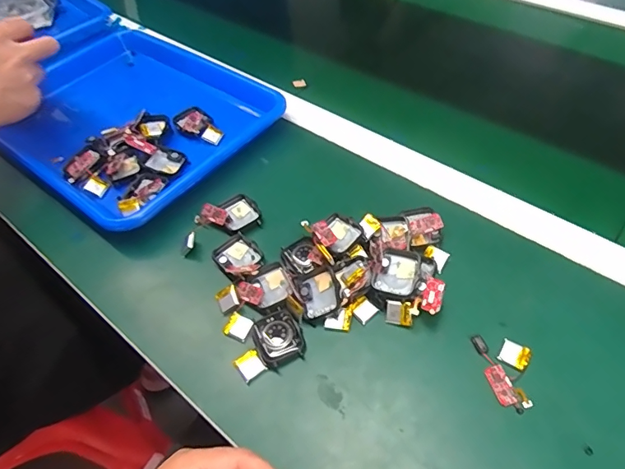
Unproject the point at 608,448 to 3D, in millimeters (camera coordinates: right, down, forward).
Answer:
(204, 147, 302)

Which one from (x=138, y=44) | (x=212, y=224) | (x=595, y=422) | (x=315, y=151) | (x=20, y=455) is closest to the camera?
(x=595, y=422)

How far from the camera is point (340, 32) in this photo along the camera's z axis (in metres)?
1.52

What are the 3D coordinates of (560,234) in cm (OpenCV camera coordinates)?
(23.1, 0.0, 41.1)

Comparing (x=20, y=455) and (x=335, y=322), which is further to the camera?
(x=20, y=455)

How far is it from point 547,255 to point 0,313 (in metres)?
0.65

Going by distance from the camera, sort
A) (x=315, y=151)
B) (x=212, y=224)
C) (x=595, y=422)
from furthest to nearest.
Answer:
(x=315, y=151)
(x=212, y=224)
(x=595, y=422)

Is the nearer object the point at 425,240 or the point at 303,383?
the point at 303,383

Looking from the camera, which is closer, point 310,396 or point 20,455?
point 310,396

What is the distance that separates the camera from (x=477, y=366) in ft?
1.14

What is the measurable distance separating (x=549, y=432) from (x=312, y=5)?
142.4 centimetres

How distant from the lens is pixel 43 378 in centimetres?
64.2

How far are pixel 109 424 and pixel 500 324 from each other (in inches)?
28.36

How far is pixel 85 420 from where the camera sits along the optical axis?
792 mm

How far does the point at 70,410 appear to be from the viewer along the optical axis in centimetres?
71.8

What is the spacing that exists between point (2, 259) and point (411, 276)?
54.4cm

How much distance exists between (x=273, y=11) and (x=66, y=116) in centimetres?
109.1

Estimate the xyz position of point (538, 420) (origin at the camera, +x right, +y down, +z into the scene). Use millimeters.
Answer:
(163, 134, 320)

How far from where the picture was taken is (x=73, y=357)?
0.66 m

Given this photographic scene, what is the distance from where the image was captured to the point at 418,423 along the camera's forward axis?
32.9 cm

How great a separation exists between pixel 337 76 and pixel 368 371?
374 millimetres

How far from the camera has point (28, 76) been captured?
0.49 meters

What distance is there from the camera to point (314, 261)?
416mm
